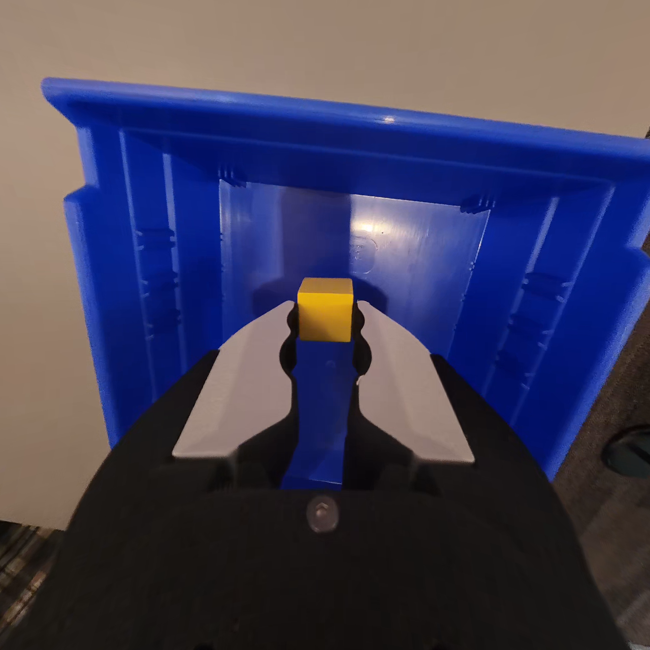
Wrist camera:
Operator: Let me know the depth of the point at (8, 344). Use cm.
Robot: I'd say 24.4 cm.
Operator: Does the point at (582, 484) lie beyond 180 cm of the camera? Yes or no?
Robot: No.
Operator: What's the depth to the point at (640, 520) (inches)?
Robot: Close to 47.5 in.
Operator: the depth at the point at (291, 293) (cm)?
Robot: I'd estimate 20.9 cm.
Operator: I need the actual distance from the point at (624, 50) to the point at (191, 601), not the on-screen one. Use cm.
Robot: About 28.9 cm.
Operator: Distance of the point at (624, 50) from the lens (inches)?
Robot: 6.0 in or so.
